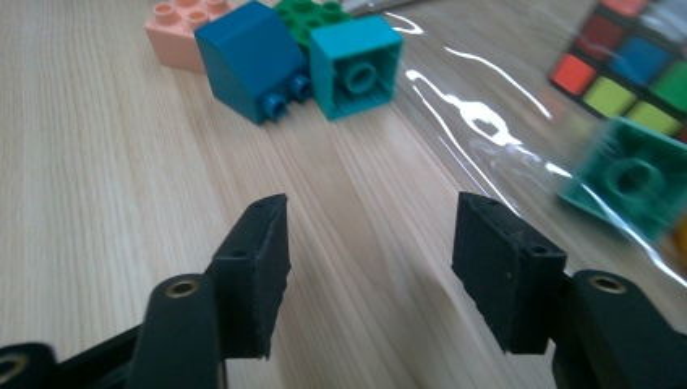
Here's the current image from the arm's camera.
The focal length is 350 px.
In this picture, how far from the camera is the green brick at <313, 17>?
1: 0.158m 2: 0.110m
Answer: 1
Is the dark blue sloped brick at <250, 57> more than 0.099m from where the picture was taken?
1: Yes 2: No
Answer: 1
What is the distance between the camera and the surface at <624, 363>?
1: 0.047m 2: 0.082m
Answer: 1
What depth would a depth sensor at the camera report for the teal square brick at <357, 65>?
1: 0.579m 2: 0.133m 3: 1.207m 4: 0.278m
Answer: 2
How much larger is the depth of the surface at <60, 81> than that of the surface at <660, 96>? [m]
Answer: 0.021m.
